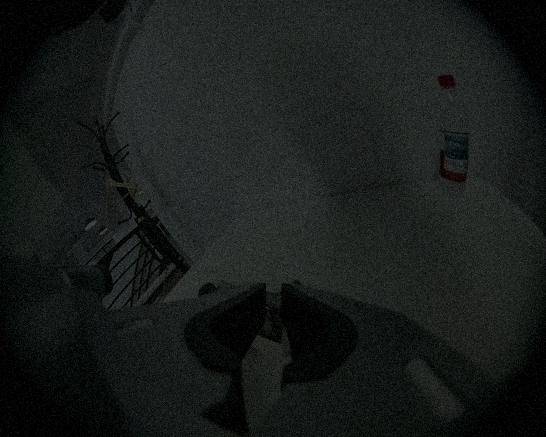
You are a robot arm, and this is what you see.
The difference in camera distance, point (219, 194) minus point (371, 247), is 36 cm.
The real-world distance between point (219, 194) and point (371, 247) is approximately 54 cm.
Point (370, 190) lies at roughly 28 cm from the camera.
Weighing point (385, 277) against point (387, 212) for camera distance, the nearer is point (385, 277).
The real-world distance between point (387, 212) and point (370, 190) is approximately 10 cm.
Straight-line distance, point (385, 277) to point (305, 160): 31 cm.
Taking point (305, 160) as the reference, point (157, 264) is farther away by 184 cm.
